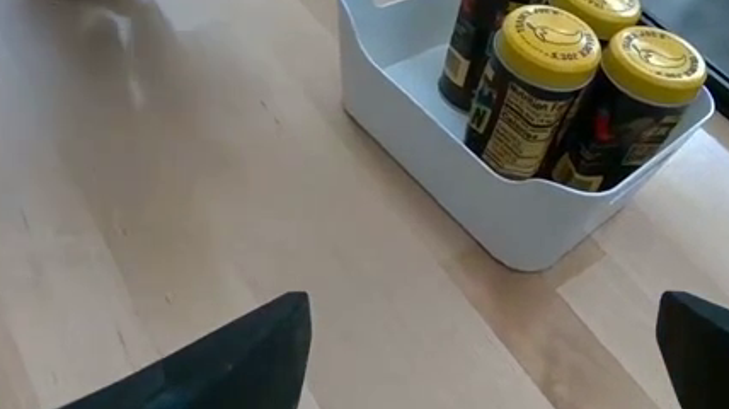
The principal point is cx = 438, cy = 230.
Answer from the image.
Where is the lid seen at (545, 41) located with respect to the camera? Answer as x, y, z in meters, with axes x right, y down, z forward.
0.049, -0.084, 0.251

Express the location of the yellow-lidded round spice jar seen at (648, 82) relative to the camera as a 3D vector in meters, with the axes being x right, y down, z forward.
0.097, -0.067, 0.254

